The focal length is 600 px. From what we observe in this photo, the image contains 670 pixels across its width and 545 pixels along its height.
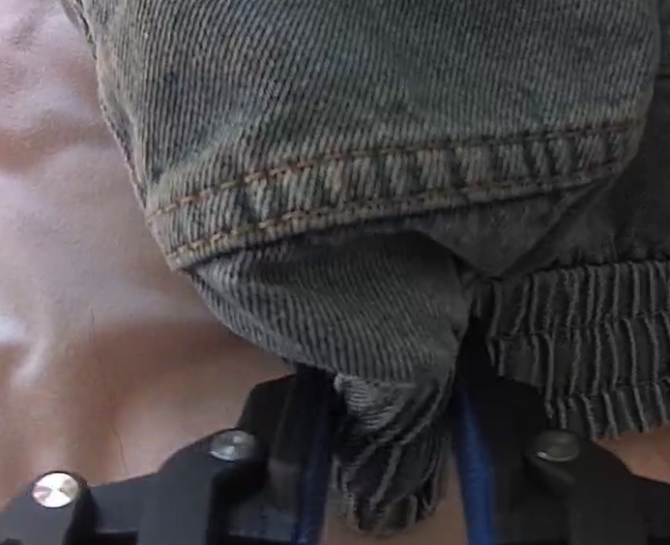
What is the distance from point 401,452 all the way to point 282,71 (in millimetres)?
68

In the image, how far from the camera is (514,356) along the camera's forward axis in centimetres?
13.0

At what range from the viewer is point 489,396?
96mm

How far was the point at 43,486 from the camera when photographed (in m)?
0.077

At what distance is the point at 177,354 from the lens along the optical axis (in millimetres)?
132

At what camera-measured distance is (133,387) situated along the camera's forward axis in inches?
4.97

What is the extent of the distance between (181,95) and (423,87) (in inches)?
1.41

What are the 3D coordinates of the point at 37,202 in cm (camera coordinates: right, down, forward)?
(-8.0, -1.6, 14.4)

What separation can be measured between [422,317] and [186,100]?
0.050 metres

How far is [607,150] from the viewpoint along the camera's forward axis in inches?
3.31

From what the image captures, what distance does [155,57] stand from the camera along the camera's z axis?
0.083 meters

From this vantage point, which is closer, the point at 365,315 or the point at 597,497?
the point at 597,497

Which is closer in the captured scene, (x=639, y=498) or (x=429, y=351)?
(x=639, y=498)

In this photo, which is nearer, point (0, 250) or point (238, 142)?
point (238, 142)

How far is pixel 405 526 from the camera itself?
0.117 m

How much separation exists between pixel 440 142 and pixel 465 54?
0.56 inches

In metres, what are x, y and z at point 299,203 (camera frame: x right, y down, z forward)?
(-0.005, -0.009, 0.081)

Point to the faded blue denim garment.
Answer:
(391,25)
